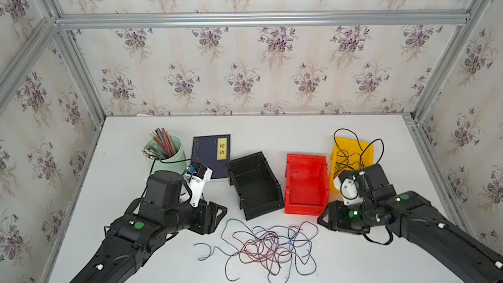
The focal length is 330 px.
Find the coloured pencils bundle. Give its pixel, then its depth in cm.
(160, 144), 97.3 cm
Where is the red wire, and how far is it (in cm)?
(273, 252), 89.2 cm
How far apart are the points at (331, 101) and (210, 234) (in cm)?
75.0
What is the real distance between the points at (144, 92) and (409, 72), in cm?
92.8
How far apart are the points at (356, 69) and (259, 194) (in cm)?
54.1
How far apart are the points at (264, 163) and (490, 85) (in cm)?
68.3
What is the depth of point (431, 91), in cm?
117.4
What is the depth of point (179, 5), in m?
0.97
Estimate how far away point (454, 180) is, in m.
1.08
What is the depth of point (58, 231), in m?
0.98
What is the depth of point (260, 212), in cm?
94.5
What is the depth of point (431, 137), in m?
1.22
